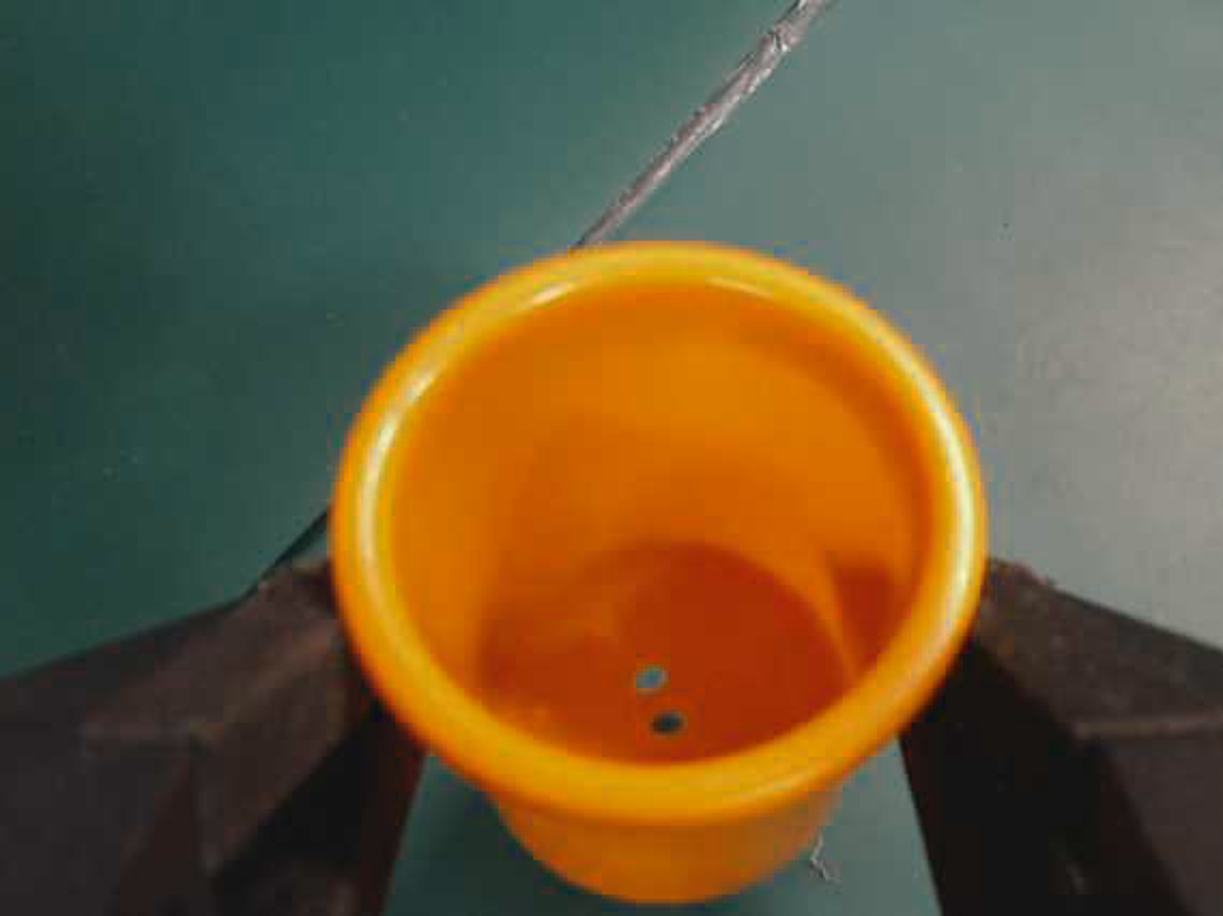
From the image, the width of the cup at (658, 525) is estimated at 54 mm.
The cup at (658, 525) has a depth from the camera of 156 mm.
